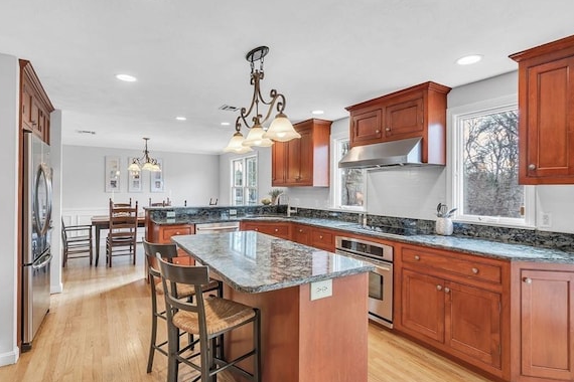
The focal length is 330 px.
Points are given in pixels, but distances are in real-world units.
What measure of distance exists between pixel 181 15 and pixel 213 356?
205 cm

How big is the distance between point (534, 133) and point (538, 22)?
750 millimetres

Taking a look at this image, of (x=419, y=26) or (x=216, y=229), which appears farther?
(x=216, y=229)

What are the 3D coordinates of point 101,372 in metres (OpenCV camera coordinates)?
(-1.32, 1.29, 2.40)

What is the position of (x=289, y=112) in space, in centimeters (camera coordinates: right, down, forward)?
(3, -100, 417)

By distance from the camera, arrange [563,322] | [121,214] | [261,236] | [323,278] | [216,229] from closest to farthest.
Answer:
1. [323,278]
2. [563,322]
3. [261,236]
4. [216,229]
5. [121,214]

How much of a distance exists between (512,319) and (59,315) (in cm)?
405

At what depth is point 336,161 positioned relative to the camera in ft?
15.3

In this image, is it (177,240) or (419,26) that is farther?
(177,240)

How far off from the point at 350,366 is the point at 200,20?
2.11 meters

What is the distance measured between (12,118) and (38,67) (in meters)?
0.47

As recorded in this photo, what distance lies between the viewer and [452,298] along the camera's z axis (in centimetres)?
251

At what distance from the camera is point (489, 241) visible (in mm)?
2690

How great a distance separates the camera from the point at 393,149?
3.20m

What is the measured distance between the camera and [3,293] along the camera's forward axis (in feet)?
8.04

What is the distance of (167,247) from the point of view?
7.41 ft

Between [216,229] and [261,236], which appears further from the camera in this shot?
[216,229]

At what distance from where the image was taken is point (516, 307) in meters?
2.16

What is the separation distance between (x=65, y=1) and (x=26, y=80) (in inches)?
55.6

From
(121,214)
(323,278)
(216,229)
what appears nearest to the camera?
(323,278)

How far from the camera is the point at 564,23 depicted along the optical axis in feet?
6.11

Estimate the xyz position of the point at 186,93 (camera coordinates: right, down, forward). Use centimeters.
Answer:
(-102, -99, 337)

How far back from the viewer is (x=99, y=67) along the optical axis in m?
2.62
